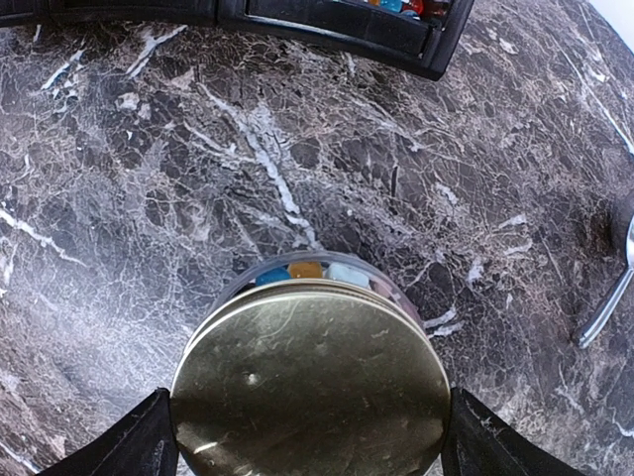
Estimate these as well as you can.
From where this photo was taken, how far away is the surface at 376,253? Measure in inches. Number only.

6.8

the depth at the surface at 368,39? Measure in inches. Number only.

5.7

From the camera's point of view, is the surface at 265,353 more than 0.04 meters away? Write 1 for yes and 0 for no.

1

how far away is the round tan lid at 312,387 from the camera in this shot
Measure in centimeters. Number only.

8.5

